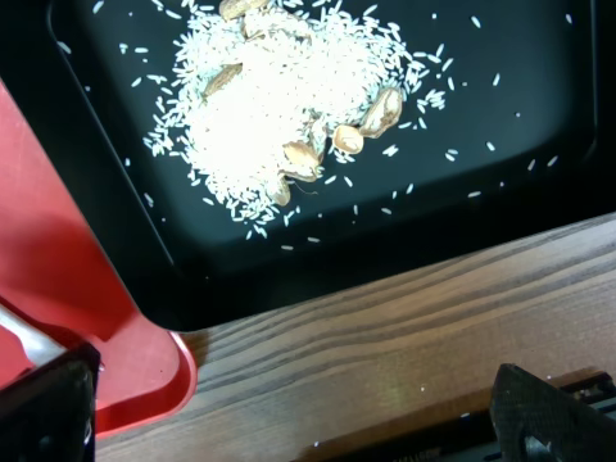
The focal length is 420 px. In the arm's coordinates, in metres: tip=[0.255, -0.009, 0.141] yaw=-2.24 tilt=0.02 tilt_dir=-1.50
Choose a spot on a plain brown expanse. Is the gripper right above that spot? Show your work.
Plain brown expanse: at (350, 367)
Spot straight below the gripper: (289, 188)
Gap right in the image: about 0.043 m
Gap up in the image: about -0.133 m
Image right, in the arm's axes = (cos(yaw), sin(yaw)) = (cos(-2.24), sin(-2.24)) = (-0.620, -0.784)
Image up, in the arm's axes = (-sin(yaw), cos(yaw)) = (0.784, -0.620)
Move = gap right * image right + gap up * image up = 0.043 * (-0.620, -0.784) + (-0.133) * (0.784, -0.620) = (-0.131, 0.049) m
New position = tip + move = (0.255, -0.009) + (-0.131, 0.049) = (0.124, 0.040) m
Distance to move = sqrt((-0.131)^2 + 0.049^2) = 0.140 m
Lined up (within 0.02 m)? 0.140 >= 0.02, so no
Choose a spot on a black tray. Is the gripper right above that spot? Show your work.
Black tray: at (593, 71)
Spot straight below the gripper: (289, 188)
Gap right in the image: about 0.149 m
Gap up in the image: about 0.061 m
Image right, in the arm's axes = (cos(yaw), sin(yaw)) = (cos(-2.24), sin(-2.24)) = (-0.620, -0.784)
Image up, in the arm's axes = (-sin(yaw), cos(yaw)) = (0.784, -0.620)
Move = gap right * image right + gap up * image up = 0.149 * (-0.620, -0.784) + 0.061 * (0.784, -0.620) = (-0.045, -0.155) m
New position = tip + move = (0.255, -0.009) + (-0.045, -0.155) = (0.210, -0.164) m
Distance to move = sqrt((-0.045)^2 + (-0.155)^2) = 0.161 m
Lined up (within 0.02 m)? 0.161 >= 0.02, so no
